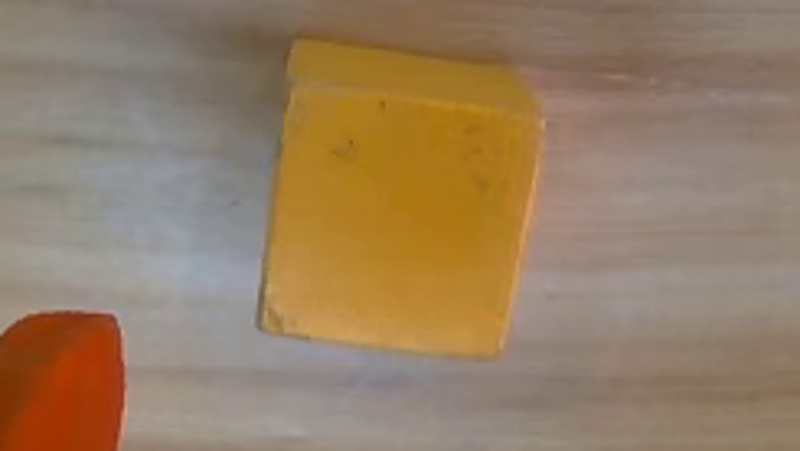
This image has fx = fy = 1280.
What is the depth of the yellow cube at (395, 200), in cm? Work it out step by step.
Physical span ≈ 3.9 cm
Edge pixels: (273, 184), (529, 218)
Span in pixels = sqrt((529 - 273)^2 + (218 - 184)^2) = 258 px
Depth = focal length * physical span / span in pixels = 1280 * 3.9 / 258 = 19.3 cm
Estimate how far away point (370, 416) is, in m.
0.25
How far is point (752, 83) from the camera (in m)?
0.23
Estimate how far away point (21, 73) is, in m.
0.22
